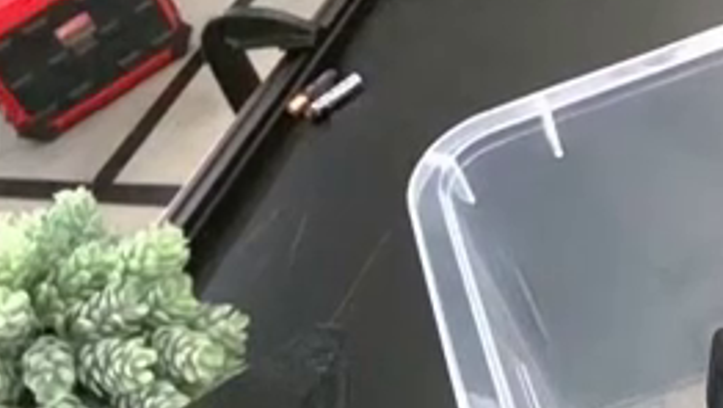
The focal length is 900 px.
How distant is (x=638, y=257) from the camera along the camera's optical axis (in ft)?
1.060

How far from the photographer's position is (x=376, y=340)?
457 mm

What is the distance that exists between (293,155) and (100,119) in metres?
1.971

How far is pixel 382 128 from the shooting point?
587mm

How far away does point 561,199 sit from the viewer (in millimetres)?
304

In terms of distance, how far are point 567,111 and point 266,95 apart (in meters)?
0.376

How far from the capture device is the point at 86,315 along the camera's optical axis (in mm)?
351

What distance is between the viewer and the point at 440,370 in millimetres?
429

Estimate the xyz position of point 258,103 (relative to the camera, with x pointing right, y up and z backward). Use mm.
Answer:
(-70, 70, -632)

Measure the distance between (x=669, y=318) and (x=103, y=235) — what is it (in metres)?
0.233

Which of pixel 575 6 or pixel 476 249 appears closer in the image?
pixel 476 249

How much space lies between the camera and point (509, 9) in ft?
2.091

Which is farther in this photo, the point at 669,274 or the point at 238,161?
the point at 238,161

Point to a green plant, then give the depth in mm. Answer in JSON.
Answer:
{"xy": [34, 348], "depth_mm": 341}

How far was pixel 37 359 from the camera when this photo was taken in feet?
1.110

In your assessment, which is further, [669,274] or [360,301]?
[360,301]

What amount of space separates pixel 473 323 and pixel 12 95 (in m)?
2.356

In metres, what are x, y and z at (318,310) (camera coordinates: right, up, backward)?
(-0.022, -0.057, -0.488)
